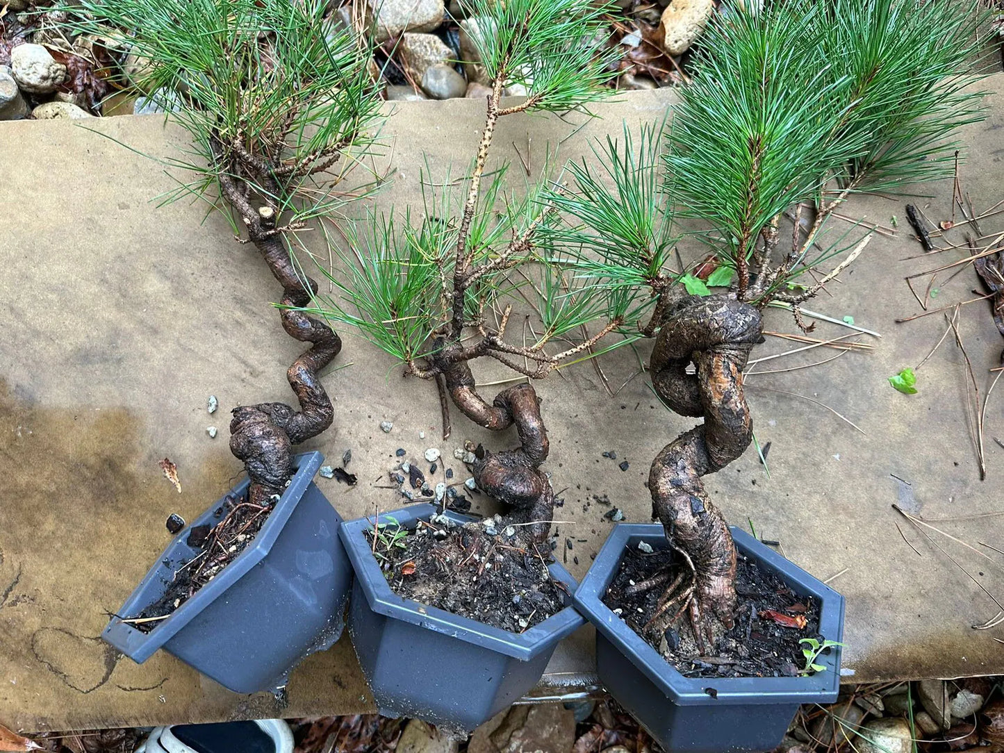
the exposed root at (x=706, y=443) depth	51 cm.
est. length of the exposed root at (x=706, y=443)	19 cm.
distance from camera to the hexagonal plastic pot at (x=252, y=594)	49 cm.
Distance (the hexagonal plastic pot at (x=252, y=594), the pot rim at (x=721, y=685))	25 cm.
